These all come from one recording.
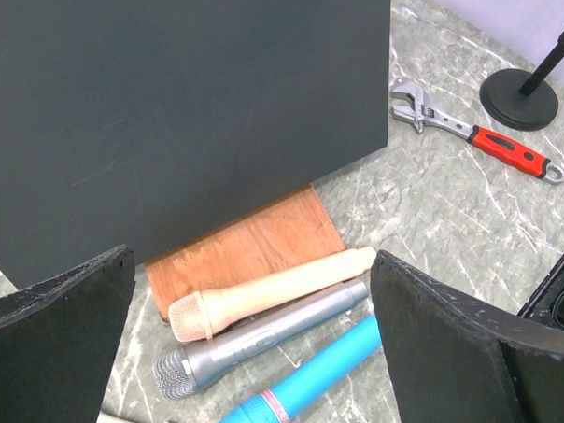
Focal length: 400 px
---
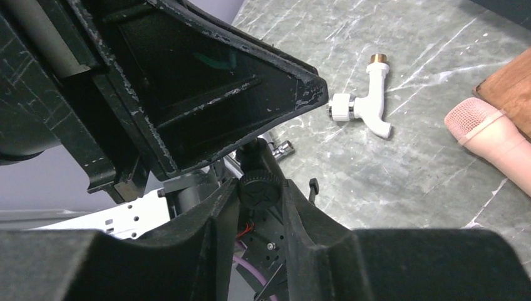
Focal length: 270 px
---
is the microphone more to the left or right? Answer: right
